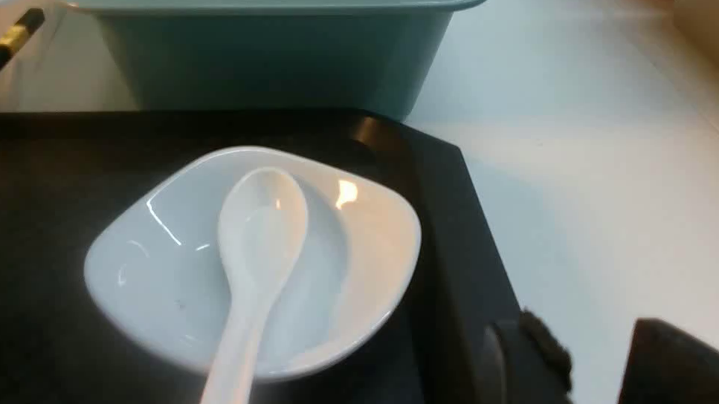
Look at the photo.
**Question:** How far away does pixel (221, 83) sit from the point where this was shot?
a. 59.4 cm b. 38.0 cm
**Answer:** b

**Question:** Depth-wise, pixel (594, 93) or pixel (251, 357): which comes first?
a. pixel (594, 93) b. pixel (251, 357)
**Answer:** b

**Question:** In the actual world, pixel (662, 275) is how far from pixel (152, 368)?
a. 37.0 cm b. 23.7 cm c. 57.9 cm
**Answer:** b

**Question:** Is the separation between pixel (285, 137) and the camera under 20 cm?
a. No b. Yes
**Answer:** a

